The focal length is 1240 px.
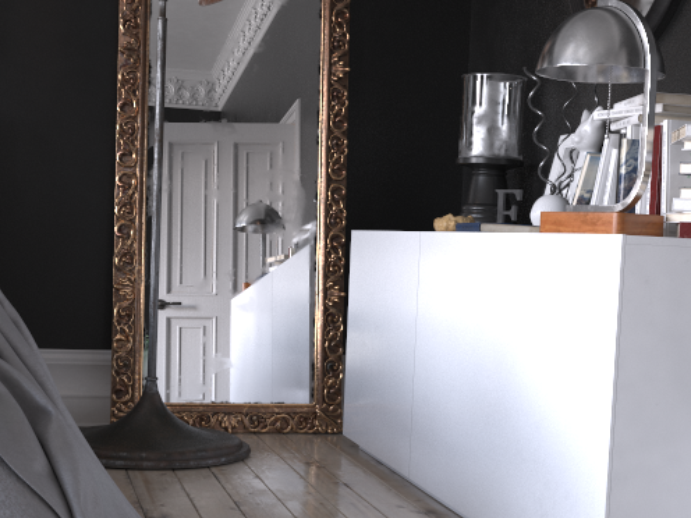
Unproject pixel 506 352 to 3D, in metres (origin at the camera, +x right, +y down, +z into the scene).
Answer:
(0.44, 0.26, 3.35)

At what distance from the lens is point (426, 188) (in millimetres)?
5674

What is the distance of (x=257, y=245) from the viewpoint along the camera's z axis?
17.5 feet

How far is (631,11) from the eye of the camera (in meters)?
3.03

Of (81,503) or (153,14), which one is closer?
(81,503)

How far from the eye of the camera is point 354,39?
5572 mm

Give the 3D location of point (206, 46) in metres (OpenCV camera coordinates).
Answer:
(-0.58, -0.89, 5.34)

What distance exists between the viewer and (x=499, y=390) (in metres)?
3.39

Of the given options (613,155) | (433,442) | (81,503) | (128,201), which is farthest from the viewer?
(128,201)

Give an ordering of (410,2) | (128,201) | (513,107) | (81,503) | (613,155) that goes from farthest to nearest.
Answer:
(410,2)
(128,201)
(513,107)
(613,155)
(81,503)

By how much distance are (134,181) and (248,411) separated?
1.07 metres

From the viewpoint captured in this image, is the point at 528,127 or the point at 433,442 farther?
the point at 528,127

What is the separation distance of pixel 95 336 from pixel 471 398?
2.25 metres

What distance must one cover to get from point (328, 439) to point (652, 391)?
2.62 metres

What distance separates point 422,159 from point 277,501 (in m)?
2.22

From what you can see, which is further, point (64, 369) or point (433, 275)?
point (64, 369)

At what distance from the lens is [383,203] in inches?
221

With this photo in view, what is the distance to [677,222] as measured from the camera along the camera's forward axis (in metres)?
2.94

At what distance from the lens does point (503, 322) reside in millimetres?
3380

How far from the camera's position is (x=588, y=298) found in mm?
2867

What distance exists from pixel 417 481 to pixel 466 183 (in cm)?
196

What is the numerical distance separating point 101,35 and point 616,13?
2841 mm

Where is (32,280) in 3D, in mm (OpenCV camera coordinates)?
(-1308, 94, 5261)
